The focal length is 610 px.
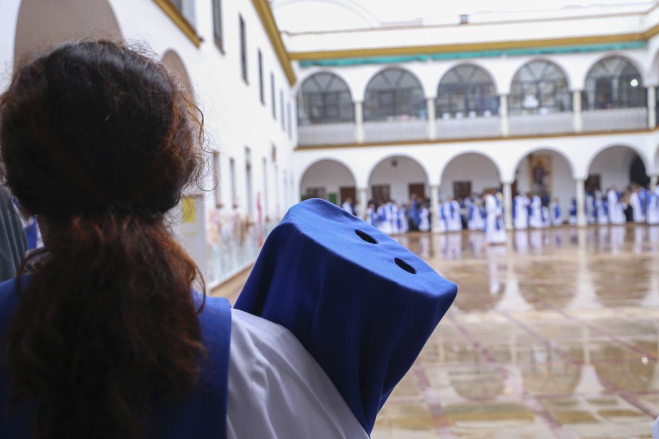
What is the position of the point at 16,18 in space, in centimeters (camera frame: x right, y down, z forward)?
(-199, -127, 386)

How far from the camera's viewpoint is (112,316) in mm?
858

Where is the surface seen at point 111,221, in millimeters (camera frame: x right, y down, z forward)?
(-320, 3, 892)

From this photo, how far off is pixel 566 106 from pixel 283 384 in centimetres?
2742

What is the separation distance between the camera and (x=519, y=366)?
484 cm

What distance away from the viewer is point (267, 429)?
3.06ft

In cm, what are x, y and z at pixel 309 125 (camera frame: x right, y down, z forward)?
(-88, -406, 2630)

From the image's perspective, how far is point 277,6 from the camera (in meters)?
31.1

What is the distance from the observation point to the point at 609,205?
85.7ft

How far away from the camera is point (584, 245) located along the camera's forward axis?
15953mm

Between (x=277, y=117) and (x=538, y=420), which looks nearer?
(x=538, y=420)

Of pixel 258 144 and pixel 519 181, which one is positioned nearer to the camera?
pixel 258 144

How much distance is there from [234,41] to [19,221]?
11.1 m

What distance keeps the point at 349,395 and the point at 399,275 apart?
0.76 feet

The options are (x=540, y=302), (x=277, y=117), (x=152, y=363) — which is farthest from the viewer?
(x=277, y=117)

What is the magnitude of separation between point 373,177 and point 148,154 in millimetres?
28011

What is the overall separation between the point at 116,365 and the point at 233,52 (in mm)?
11544

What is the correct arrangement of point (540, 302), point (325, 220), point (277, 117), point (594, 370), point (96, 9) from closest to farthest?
point (325, 220) < point (594, 370) < point (96, 9) < point (540, 302) < point (277, 117)

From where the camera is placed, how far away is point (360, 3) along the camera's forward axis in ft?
107

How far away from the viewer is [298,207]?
4.02 ft

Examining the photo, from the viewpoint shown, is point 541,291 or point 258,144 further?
point 258,144

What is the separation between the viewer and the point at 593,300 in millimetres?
7602

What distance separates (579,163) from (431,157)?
19.5 feet
